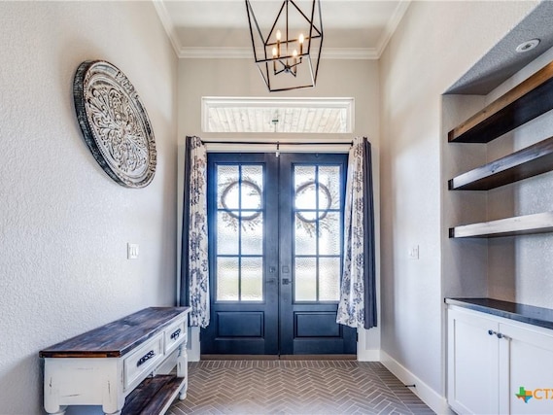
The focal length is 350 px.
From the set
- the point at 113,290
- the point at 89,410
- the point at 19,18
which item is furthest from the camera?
the point at 113,290

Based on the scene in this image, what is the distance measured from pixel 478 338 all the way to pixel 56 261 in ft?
8.19

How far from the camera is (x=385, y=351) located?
12.5 feet

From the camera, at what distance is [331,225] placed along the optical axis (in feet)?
13.5

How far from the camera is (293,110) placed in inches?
167

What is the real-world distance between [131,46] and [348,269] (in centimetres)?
297

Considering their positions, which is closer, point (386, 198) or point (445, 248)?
point (445, 248)

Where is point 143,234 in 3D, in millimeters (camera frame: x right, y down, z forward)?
(-1139, 234, 3056)

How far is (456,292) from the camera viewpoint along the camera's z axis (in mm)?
2581

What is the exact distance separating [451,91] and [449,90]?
3 centimetres

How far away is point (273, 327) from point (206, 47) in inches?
131

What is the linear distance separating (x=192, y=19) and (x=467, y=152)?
2.93 metres

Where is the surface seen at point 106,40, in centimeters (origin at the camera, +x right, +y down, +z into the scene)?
(-115, -113, 242)

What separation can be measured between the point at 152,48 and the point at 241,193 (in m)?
1.73

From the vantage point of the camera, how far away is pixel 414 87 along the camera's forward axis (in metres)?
3.15

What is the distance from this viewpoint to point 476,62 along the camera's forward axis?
2.19m

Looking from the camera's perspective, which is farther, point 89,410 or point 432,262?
point 432,262

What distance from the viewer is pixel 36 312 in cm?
167

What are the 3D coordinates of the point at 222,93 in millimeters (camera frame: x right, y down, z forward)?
(-636, -1337, 4160)

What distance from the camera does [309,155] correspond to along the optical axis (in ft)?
13.5

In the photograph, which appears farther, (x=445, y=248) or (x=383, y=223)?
(x=383, y=223)

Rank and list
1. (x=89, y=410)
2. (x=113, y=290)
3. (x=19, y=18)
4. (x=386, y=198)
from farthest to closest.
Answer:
(x=386, y=198) → (x=113, y=290) → (x=89, y=410) → (x=19, y=18)

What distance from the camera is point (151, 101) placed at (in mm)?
3254
